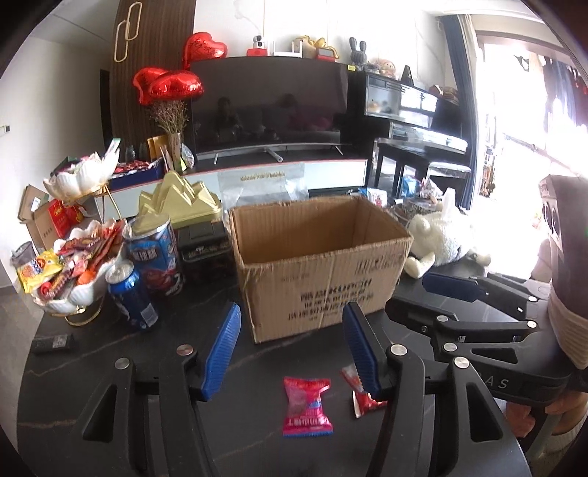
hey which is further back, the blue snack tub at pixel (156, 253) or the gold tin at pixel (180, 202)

the gold tin

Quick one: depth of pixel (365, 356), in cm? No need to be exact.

8 cm

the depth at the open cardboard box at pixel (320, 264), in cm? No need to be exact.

25 cm

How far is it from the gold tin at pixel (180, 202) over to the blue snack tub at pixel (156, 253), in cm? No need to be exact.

15 cm

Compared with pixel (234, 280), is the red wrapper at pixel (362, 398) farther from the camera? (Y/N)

N

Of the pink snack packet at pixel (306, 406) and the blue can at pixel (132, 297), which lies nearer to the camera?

the pink snack packet

